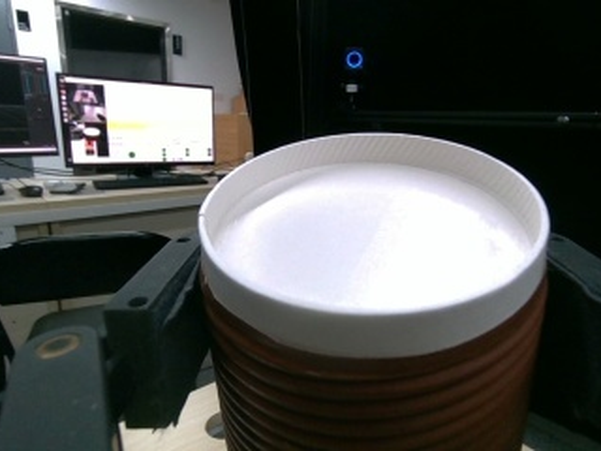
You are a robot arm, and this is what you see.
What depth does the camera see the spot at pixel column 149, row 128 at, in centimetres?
Its depth is about 184.6 cm.
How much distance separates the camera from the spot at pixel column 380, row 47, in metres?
Looks like 1.359 m.
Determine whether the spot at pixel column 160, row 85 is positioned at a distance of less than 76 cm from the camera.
No.
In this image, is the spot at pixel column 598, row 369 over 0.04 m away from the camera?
Yes.
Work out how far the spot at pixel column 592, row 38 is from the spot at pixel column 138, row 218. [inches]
Somewhere around 58.8 in.
